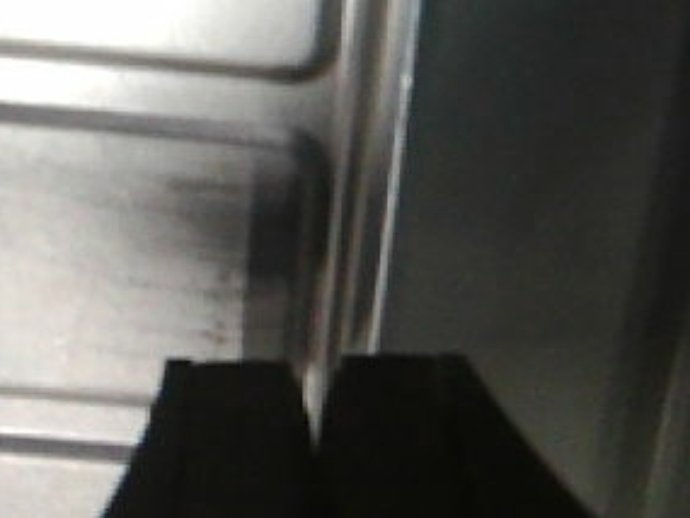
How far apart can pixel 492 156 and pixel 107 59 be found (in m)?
0.052

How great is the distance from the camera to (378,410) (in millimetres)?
105

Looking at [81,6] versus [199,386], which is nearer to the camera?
[199,386]

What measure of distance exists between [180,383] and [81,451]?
71mm

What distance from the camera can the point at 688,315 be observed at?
15.4 centimetres

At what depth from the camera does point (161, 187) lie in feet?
0.514

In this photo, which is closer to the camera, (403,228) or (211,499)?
(211,499)

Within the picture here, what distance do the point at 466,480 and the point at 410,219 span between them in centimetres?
7.1

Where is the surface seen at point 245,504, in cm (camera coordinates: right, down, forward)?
(-0.7, 1.8, 9.3)

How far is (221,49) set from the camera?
0.482ft

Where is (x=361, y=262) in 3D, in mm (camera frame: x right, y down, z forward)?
(2, 0, 158)

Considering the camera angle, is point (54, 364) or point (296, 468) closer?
point (296, 468)

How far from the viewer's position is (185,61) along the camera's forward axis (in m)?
0.148

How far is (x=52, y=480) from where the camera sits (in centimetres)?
17.7

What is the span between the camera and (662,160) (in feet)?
0.504

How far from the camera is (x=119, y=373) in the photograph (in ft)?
0.556

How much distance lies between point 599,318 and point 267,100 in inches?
2.18

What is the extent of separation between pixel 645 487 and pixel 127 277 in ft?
0.248

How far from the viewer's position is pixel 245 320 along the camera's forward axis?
165mm

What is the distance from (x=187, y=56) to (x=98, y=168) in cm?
2.0

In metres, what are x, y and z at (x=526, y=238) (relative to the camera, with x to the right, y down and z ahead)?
(0.024, -0.003, 0.163)
